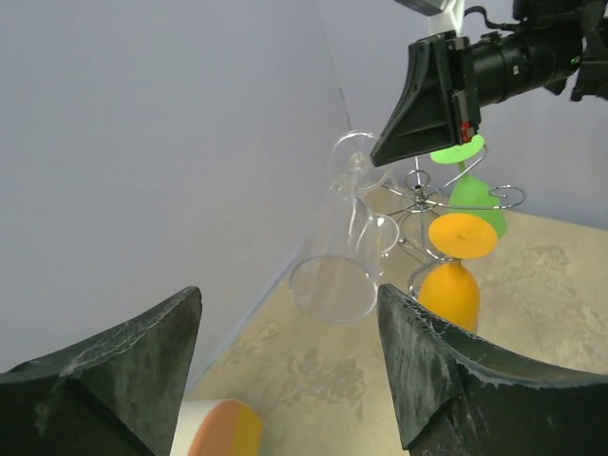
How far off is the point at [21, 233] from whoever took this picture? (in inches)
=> 20.0
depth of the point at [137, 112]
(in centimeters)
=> 58.9
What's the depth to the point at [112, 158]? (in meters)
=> 0.578
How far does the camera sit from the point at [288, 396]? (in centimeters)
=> 71.1
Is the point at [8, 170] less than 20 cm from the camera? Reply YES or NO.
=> NO
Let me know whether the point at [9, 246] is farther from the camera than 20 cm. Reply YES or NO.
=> YES
